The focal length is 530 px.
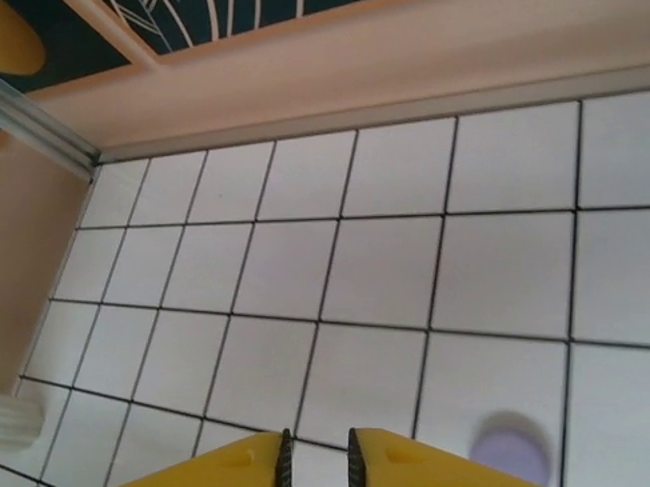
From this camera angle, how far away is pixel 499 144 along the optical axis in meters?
0.450

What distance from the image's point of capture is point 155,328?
1.808 feet

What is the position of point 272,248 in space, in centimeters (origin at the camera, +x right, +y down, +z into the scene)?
(-5.1, 0.6, 52.0)

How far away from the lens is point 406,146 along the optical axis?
0.495m

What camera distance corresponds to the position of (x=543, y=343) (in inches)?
14.50

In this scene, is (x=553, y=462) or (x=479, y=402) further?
(x=479, y=402)

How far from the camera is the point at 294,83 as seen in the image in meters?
0.548

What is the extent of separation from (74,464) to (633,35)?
63.7 centimetres

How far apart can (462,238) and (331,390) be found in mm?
163

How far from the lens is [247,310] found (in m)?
0.504

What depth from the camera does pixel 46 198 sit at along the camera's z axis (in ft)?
2.440

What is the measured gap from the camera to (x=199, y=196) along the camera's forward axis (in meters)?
0.605

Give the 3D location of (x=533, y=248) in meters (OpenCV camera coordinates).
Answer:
(0.156, 0.004, 0.400)

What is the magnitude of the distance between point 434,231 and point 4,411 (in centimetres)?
48.1

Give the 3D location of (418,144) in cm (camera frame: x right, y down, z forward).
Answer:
(8.5, -9.0, 49.0)

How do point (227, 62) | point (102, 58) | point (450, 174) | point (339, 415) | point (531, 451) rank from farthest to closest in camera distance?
point (102, 58)
point (227, 62)
point (450, 174)
point (339, 415)
point (531, 451)

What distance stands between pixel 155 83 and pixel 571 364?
1.665ft

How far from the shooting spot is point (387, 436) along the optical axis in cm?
8.3

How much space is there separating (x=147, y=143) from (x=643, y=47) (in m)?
0.566

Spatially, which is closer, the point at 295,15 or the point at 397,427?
the point at 397,427

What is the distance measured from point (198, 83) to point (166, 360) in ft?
0.992

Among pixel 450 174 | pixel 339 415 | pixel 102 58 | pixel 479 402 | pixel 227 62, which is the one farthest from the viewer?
pixel 102 58

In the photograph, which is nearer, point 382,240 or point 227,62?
point 382,240
